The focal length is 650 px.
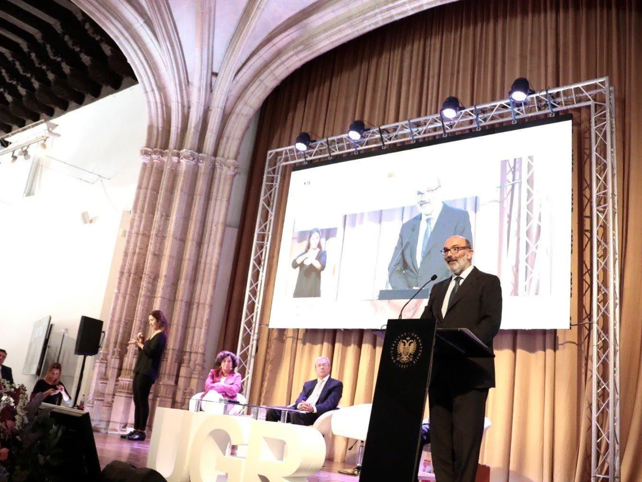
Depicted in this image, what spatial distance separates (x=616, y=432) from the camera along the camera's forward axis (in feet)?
17.6

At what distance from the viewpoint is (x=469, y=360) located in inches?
113

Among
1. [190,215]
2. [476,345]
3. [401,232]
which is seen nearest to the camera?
[476,345]

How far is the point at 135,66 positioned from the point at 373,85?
11.0 feet

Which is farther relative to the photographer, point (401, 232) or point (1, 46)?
point (1, 46)

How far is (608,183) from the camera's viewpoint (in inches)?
236

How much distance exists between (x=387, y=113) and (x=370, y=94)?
447 mm

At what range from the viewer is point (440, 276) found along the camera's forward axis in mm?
6711

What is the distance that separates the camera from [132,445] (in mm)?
5729

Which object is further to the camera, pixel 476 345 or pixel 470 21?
pixel 470 21

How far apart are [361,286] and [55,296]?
6.02 metres

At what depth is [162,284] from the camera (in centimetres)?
863

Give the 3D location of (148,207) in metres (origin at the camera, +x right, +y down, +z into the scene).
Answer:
(-2.34, -0.46, 9.00)

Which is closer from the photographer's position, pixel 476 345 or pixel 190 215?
pixel 476 345

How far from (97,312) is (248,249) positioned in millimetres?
2597

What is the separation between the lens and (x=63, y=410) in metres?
2.90

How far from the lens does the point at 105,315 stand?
31.7 feet

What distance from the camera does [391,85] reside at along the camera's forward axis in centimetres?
838

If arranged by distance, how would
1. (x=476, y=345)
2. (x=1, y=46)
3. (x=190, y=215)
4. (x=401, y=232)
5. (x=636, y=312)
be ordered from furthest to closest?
(x=1, y=46) > (x=190, y=215) > (x=401, y=232) > (x=636, y=312) > (x=476, y=345)

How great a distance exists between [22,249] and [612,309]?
10586 millimetres

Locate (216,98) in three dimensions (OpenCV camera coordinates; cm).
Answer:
(-146, -201, 921)

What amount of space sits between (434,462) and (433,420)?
191 millimetres

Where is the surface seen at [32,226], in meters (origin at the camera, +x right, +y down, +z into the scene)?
(-5.36, -0.27, 12.45)
